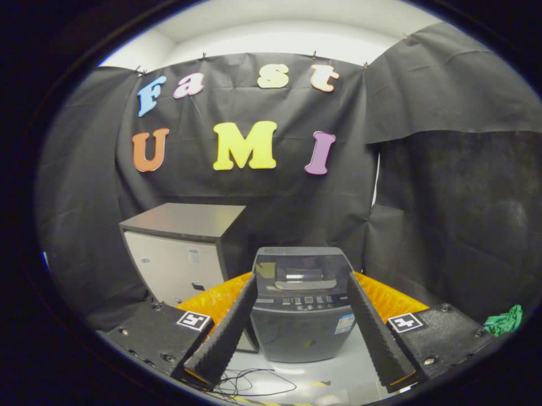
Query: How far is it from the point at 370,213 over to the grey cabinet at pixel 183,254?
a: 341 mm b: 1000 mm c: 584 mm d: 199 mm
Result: b
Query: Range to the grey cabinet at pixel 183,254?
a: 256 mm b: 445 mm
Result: b
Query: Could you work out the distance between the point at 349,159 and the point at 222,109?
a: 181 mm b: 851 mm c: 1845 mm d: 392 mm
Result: b
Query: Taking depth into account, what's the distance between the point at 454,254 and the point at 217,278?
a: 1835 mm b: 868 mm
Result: b
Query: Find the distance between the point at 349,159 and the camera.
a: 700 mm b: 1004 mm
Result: b
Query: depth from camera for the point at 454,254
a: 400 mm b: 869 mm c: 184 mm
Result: a
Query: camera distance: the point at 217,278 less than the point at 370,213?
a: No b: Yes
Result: b
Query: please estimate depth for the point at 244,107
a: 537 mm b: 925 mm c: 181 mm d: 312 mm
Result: b
